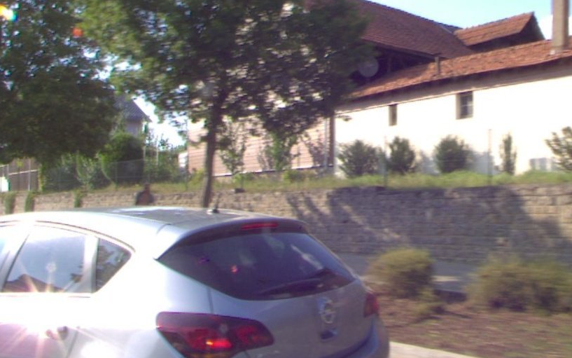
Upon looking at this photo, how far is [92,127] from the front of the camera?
817 inches

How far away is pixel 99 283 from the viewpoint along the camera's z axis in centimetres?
347

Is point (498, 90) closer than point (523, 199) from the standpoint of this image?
No

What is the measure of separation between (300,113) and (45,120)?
7.27 m

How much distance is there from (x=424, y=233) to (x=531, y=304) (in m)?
8.43

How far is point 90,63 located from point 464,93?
10.3 m

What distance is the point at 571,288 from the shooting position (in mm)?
7307

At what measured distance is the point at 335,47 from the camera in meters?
11.1

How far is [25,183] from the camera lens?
46668 mm

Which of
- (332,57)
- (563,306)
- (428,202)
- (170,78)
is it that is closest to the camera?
(563,306)

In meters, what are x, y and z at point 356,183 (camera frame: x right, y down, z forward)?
(1.97, 0.14, 18.74)

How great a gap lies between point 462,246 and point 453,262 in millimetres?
402

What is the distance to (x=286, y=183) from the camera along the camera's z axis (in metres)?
24.5

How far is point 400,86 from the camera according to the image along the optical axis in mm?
21800

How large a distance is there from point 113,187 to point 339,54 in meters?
21.7

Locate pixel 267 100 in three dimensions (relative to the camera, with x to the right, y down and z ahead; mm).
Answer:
(-272, -1272, 11722)

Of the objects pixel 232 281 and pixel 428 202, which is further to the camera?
pixel 428 202

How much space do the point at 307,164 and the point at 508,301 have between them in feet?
57.8

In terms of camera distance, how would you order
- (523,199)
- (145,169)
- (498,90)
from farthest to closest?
1. (145,169)
2. (498,90)
3. (523,199)

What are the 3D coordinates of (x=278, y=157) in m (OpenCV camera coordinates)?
(-0.23, -0.74, 25.02)

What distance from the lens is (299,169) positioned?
2592 cm

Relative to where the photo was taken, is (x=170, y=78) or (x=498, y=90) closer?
(x=170, y=78)

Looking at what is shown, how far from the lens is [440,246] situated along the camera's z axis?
51.4 ft
